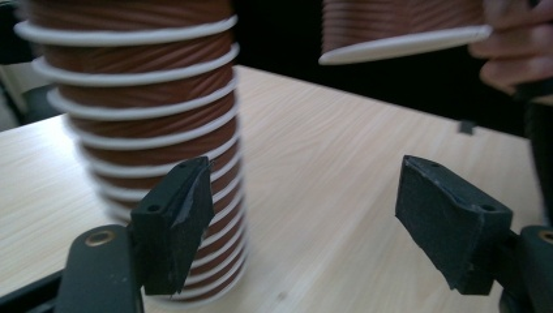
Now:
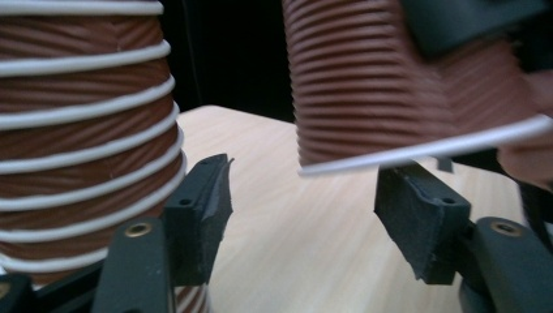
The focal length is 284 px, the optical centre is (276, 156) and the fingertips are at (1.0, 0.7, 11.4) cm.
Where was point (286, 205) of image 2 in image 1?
[311, 157]
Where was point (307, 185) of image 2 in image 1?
[330, 141]
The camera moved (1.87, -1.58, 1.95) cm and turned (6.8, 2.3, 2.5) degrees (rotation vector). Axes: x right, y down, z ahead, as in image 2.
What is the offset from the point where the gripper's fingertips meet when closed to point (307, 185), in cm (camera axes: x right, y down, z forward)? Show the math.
Same point in image 1: (330, 141)
Lens distortion: small, but the point shifts too little to triangulate reliably
Depth by eye ≈ 36.3 cm
Right of the camera = (x - centre x) · depth / focal length = (307 - 276) · 36.3 / 284 = 4.0 cm
Down from the camera = (y - centre y) · depth / focal length = (185 - 156) · 36.3 / 284 = 3.7 cm
Offset = (right, down, depth) - fingertips = (4.0, 3.7, 36.3) - (1.0, 0.7, 11.4) = (3.0, 3.0, 24.9) cm
Between the fingers? no
